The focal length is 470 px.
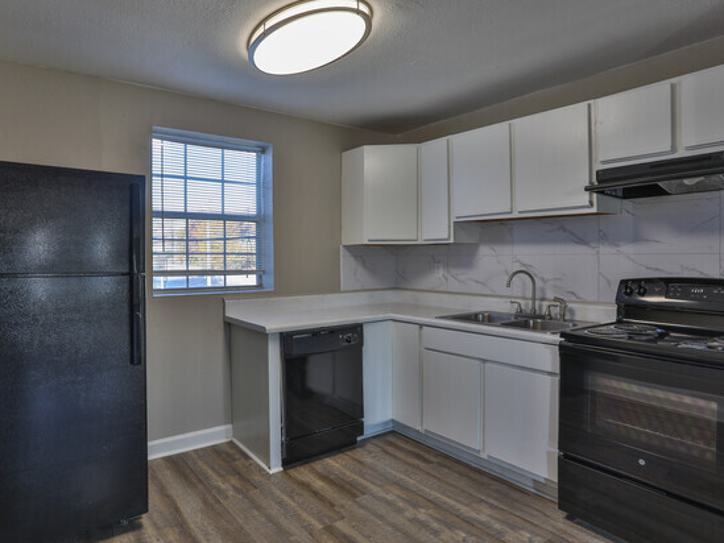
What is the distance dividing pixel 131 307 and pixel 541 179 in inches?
90.6

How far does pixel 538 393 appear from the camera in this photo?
241 centimetres

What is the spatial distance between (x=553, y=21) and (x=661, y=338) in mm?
1552

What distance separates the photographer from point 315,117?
367cm

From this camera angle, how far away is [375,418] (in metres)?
3.27

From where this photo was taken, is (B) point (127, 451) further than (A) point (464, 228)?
No

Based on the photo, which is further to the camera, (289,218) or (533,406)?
(289,218)

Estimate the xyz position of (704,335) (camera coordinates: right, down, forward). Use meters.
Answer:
(1.62, 0.30, 2.19)

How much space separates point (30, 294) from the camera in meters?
2.00

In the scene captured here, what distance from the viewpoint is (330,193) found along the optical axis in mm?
3829

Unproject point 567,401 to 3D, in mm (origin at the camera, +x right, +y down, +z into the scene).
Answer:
(984, 620, 2223)

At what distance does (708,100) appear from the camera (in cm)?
207

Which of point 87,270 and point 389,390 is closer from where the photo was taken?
point 87,270

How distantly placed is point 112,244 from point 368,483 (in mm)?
1844

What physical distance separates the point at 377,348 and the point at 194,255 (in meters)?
1.42

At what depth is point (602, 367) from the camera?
6.91 ft

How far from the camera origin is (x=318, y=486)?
2.63 metres

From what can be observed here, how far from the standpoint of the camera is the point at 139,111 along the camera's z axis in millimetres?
2953

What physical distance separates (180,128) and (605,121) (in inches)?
101

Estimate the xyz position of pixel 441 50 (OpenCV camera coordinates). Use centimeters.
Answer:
(42, -118, 249)

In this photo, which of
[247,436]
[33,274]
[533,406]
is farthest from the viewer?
[247,436]

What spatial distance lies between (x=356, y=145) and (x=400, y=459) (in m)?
2.52

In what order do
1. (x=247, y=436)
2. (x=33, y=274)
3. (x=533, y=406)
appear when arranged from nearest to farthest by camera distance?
(x=33, y=274) → (x=533, y=406) → (x=247, y=436)
